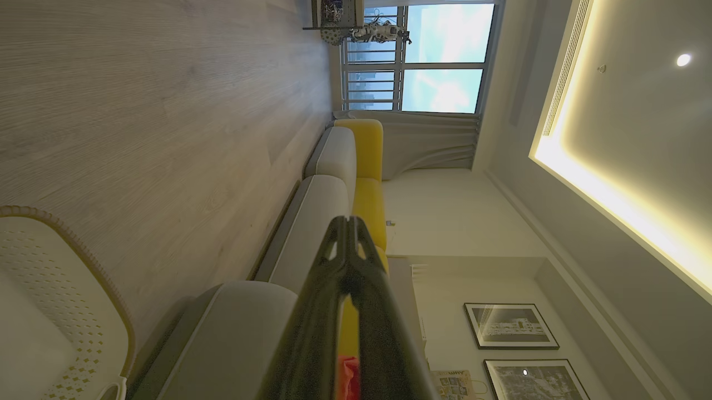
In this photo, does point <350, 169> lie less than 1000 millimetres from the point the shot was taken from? No.
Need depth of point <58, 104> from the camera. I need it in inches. That's 16.5 inches.
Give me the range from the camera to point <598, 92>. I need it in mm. Roughly 2552 millimetres.
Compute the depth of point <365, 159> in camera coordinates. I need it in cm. Close to 320.3 centimetres.
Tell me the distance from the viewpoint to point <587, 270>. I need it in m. I'd estimate 2.332 metres.
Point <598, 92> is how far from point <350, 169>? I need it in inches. ~100.8 inches
